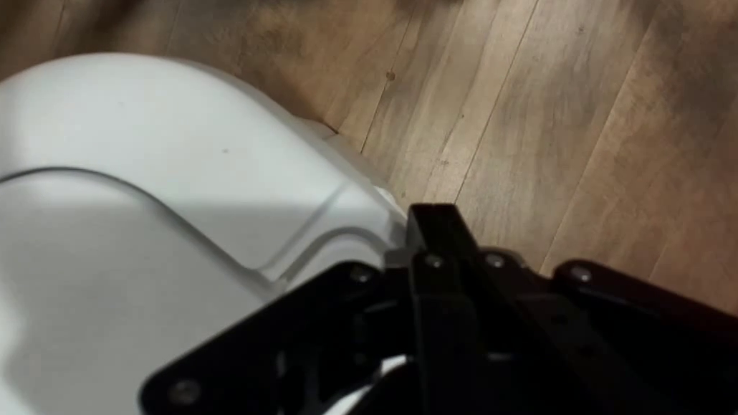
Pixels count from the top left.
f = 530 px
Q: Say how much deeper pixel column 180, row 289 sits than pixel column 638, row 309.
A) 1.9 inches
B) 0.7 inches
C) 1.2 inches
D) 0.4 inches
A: A)
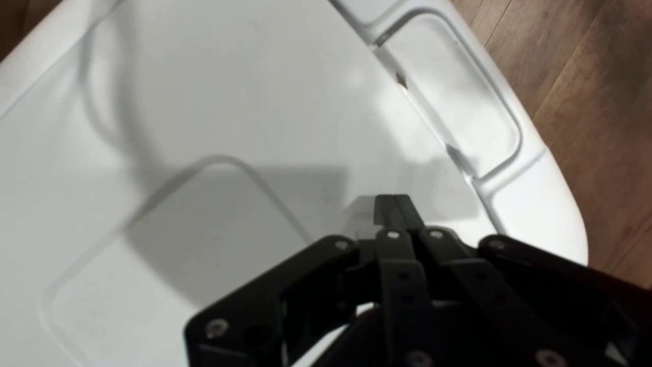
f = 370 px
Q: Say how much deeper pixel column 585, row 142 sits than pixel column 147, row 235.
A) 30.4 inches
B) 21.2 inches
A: B)
